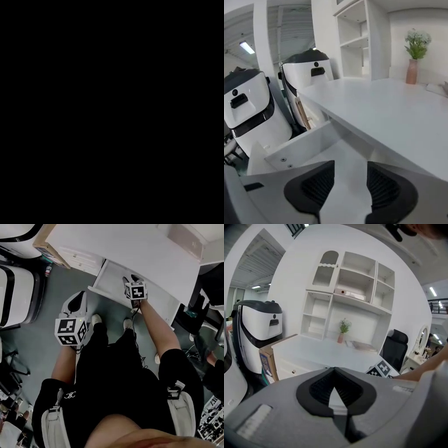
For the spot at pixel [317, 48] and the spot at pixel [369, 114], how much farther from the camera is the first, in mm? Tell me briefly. Looks like 1209 millimeters.
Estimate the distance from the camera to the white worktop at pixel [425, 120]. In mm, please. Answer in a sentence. It's about 108 millimeters away.
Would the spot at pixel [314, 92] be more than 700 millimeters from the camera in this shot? Nope.
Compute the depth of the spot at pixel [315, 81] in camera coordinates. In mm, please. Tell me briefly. About 928 millimeters.
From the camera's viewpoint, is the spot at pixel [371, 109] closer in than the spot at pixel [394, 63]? Yep.
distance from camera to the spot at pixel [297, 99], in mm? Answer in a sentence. I'd say 645 millimeters.
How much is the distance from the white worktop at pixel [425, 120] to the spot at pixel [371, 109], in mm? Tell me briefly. About 117 millimeters.
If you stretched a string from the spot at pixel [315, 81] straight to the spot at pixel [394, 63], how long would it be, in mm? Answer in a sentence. That's roughly 775 millimeters.
